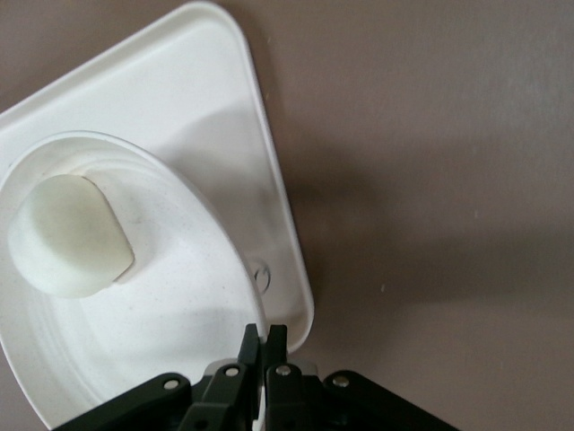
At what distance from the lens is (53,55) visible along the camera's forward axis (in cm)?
27.4

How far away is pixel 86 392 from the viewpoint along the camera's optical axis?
216mm

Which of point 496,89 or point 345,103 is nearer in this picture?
point 496,89

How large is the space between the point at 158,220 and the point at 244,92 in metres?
0.094

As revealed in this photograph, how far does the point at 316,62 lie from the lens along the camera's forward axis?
0.191 metres

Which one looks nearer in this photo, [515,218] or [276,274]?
[515,218]

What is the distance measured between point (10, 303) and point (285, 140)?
7.66 inches

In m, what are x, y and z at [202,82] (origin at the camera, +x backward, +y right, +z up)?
(-0.220, -0.055, 0.086)

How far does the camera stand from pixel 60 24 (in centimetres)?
26.4

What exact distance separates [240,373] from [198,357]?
0.079m

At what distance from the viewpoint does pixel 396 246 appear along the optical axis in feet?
0.640

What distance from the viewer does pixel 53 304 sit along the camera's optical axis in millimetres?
215

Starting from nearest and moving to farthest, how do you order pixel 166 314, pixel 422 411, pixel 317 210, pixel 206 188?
pixel 422 411, pixel 166 314, pixel 317 210, pixel 206 188

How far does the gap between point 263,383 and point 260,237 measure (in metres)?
0.105

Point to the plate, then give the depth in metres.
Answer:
(152, 351), 0.198 metres

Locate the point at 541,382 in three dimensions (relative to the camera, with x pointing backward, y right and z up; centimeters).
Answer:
(-18.0, 13.2, -8.7)

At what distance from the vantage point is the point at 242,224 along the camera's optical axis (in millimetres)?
230

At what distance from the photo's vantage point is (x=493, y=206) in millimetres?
171
